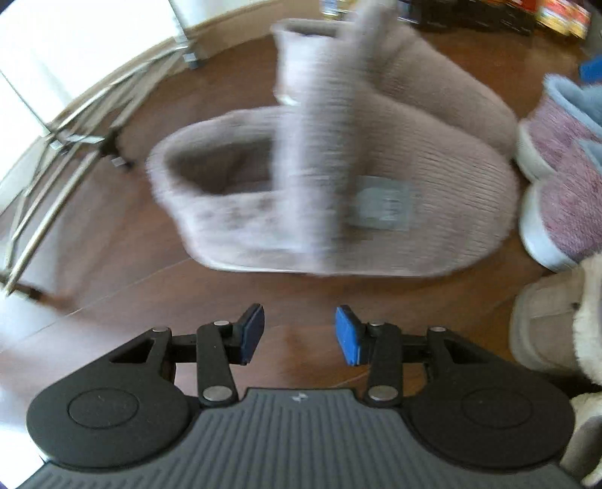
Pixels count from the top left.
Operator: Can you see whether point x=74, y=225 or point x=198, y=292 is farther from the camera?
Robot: Point x=74, y=225.
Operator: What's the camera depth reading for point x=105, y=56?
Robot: 339 millimetres.
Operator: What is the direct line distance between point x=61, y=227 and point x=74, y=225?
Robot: 39 millimetres.
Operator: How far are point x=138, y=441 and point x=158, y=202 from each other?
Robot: 286 millimetres.
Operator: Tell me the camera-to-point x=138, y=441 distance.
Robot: 37 millimetres.
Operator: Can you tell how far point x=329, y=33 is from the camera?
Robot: 239 millimetres.
